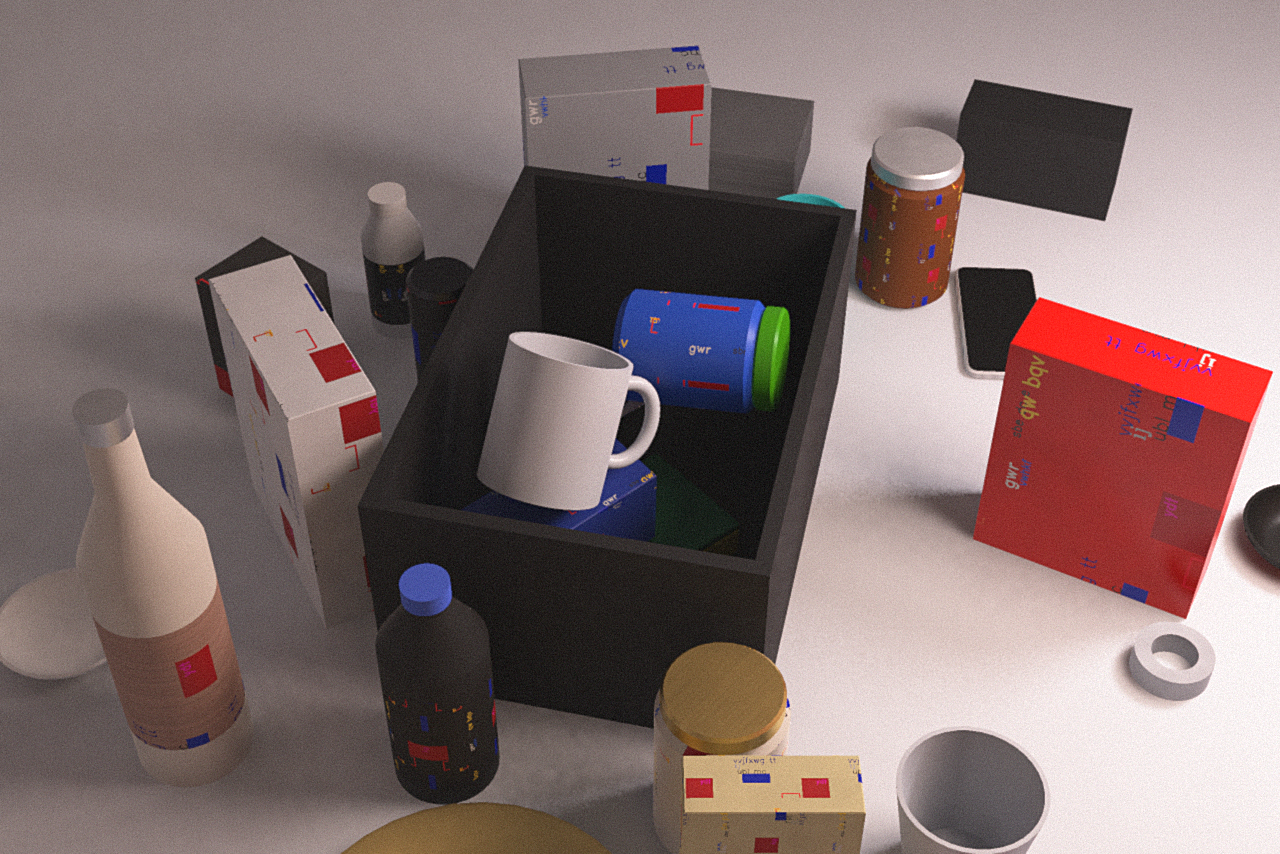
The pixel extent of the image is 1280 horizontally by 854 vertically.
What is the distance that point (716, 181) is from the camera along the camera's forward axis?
1.58m

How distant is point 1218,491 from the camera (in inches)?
44.95

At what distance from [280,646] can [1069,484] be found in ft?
1.85

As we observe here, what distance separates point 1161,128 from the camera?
1.69m

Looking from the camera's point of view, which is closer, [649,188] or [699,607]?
[699,607]

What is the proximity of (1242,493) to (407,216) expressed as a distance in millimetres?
689

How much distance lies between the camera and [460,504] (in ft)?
4.17

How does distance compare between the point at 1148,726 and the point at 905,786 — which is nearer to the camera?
the point at 905,786

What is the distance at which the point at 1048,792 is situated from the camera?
39.93 inches

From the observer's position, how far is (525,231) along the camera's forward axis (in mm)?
1334

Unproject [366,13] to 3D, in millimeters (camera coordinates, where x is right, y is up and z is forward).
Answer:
(-293, 443, 1847)

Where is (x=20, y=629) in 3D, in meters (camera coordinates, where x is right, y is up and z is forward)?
(-0.435, -0.142, 1.210)

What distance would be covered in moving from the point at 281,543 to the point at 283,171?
48.6cm

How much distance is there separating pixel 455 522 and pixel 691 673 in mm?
173

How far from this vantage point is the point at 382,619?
1144 millimetres

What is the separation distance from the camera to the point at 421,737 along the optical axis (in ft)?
3.50
